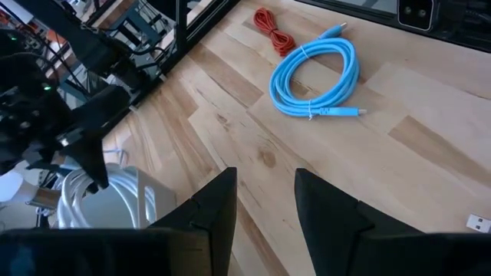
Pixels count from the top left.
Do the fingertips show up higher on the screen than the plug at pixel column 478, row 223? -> Yes.
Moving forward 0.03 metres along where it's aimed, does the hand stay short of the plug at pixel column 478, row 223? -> yes
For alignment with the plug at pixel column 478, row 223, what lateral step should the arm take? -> Probably 7.0 inches right.
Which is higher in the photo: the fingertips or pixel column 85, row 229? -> In the photo, the fingertips appear higher than pixel column 85, row 229.
